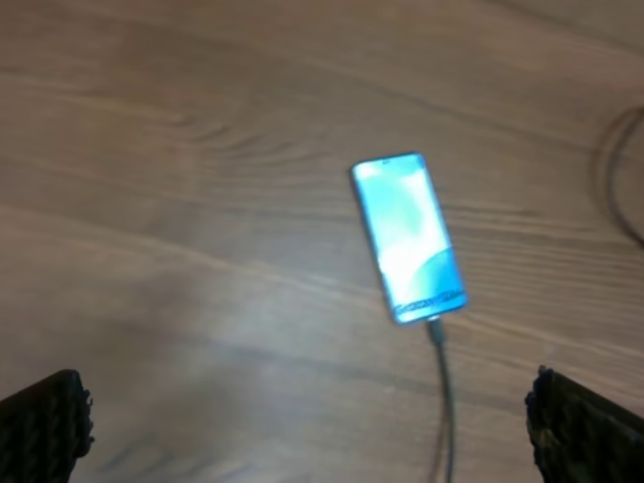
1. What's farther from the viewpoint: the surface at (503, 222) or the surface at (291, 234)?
surface at (503, 222)
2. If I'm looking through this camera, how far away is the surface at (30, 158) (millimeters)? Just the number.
355
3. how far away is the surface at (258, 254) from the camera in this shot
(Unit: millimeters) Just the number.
386
